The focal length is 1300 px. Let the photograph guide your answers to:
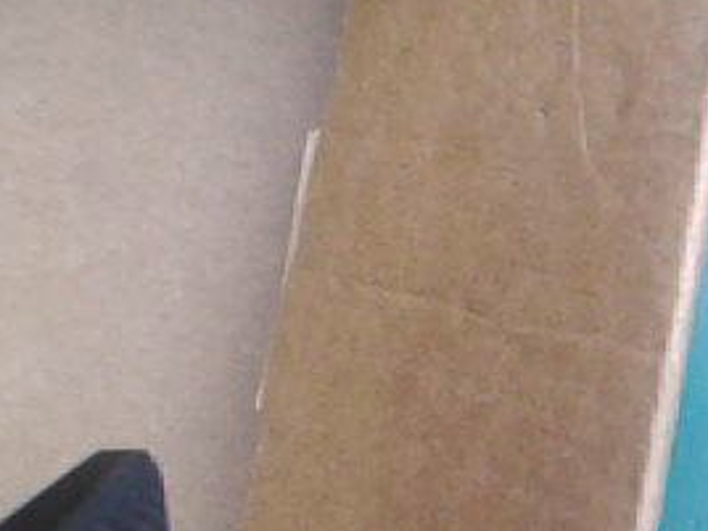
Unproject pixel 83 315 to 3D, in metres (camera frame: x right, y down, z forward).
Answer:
(-0.056, 0.010, 0.285)

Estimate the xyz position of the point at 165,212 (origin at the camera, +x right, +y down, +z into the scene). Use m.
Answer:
(-0.039, -0.011, 0.282)

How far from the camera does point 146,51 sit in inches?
11.06

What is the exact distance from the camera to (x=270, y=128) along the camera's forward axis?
0.909 feet

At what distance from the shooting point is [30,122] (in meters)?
0.28

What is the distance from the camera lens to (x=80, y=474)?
113 millimetres

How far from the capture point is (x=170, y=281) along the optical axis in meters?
0.28

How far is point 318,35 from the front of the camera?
275 mm

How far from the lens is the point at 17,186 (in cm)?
28.6

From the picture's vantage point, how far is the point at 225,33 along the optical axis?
0.28 metres

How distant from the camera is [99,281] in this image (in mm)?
284

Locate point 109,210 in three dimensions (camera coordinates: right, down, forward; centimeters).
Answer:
(-5.1, -1.2, 28.3)
